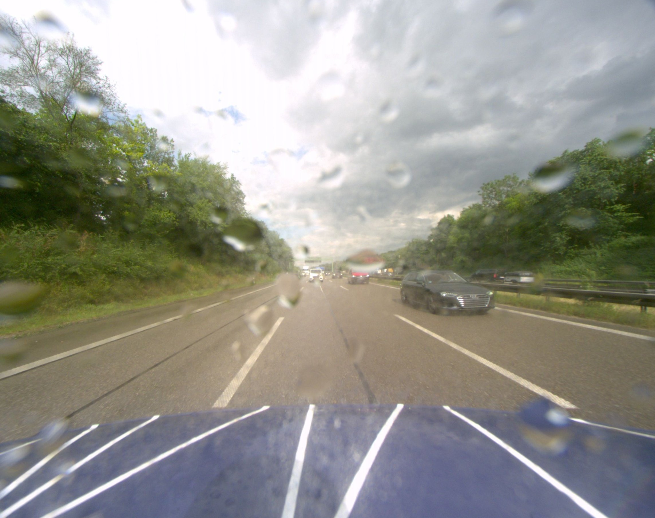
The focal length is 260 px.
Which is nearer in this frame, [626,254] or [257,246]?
[626,254]

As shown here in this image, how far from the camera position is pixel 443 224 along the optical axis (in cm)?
8310

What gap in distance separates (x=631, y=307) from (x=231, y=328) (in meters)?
10.3

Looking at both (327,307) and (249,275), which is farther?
(249,275)

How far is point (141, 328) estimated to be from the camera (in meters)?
7.93

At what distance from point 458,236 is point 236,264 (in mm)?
47149

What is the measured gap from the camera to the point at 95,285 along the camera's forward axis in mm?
12657

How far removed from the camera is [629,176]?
3550cm

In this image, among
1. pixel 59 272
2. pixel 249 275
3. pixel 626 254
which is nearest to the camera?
pixel 59 272

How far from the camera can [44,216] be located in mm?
15363

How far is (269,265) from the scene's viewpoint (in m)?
68.3

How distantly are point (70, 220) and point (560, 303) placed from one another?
27.2 meters

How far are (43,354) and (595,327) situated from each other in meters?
13.4

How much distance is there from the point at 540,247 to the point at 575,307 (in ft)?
128

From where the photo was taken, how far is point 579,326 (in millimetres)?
7413

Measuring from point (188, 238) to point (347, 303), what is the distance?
26578mm

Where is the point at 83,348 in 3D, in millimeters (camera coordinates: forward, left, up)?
(5776, 5887, -2149)

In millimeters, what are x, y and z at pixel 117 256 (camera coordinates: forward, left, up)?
(15201, 12915, 150)

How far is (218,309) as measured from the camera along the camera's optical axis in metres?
11.8

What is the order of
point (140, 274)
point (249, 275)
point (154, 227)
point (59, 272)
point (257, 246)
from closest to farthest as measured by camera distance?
point (59, 272), point (140, 274), point (154, 227), point (249, 275), point (257, 246)

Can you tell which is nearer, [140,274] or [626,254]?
[140,274]

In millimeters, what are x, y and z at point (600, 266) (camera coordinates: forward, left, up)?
(32710, -31939, -975)

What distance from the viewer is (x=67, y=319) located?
10.2m
